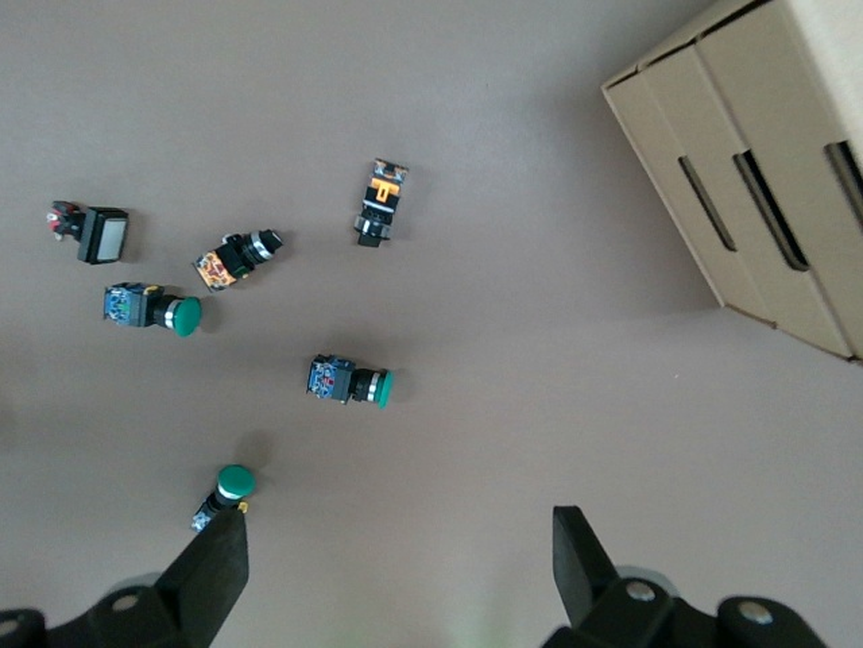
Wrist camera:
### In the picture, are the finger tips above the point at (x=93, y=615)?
yes

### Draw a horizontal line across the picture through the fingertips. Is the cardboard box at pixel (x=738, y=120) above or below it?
above

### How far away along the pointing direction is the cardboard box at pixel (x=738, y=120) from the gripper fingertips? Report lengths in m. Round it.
roughly 0.15 m

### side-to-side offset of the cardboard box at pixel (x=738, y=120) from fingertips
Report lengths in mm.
188 mm to the right

